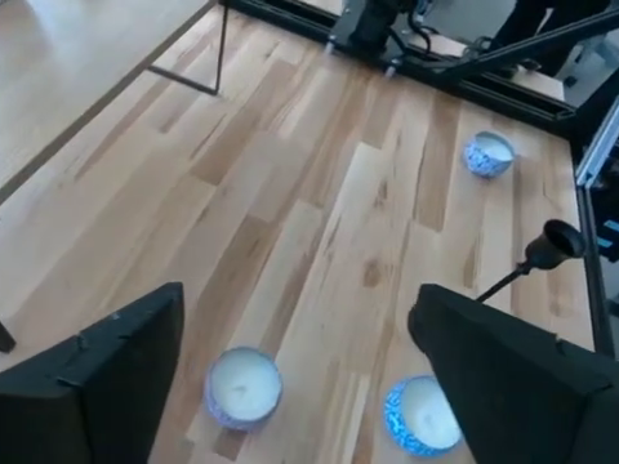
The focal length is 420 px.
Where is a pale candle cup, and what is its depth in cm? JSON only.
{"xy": [243, 380], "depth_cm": 33.7}
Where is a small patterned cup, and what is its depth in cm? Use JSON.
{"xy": [489, 150], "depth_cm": 56.8}
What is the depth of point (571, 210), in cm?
58.1
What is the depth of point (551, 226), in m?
0.30
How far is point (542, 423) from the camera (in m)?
0.06
